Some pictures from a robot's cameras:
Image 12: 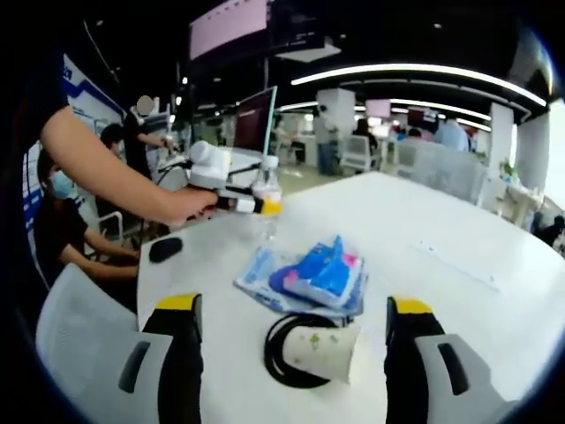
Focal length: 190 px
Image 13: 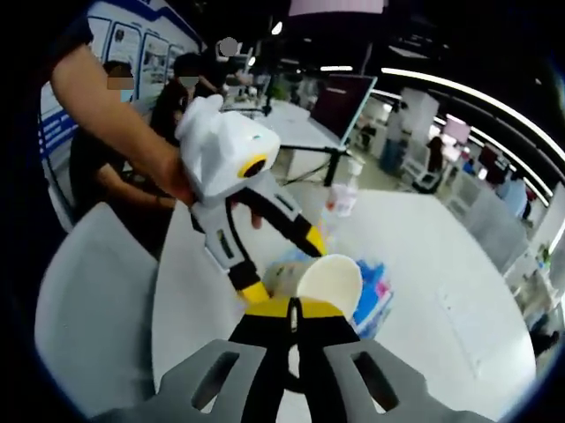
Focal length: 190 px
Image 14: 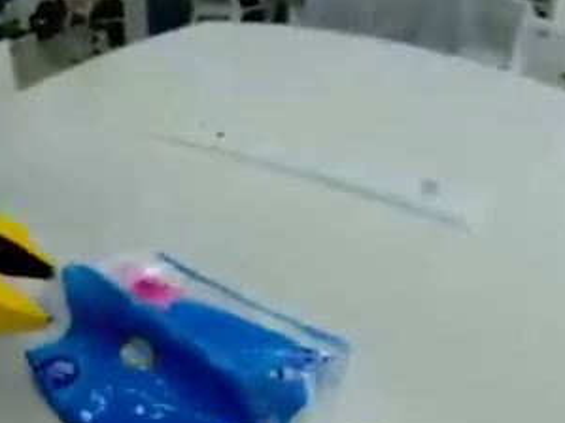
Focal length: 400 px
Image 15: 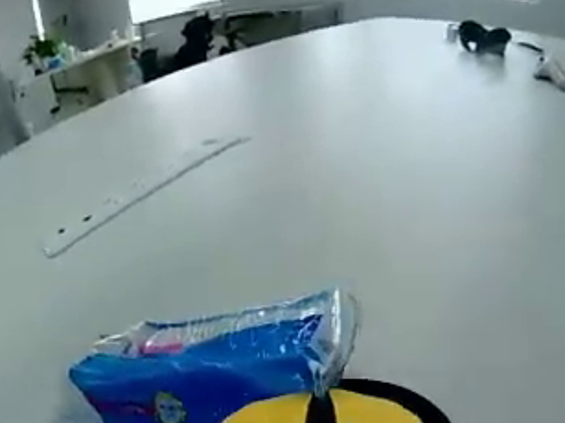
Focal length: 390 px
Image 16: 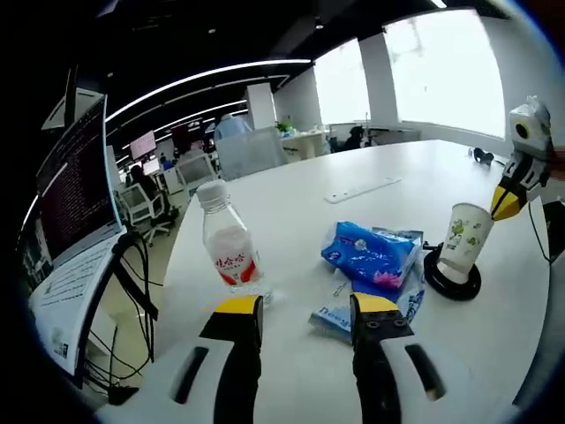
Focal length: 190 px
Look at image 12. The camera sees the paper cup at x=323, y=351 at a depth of 13.9 centimetres.
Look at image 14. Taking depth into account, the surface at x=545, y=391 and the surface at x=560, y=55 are 293.4 centimetres apart.
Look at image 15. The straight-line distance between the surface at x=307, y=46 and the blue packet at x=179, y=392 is 110.8 centimetres.
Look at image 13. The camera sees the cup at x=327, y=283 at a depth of 13.5 centimetres.
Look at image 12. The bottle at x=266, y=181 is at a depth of 35.2 centimetres.
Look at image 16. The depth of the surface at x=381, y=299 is 8.8 centimetres.
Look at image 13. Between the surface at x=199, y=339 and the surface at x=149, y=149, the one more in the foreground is the surface at x=149, y=149.
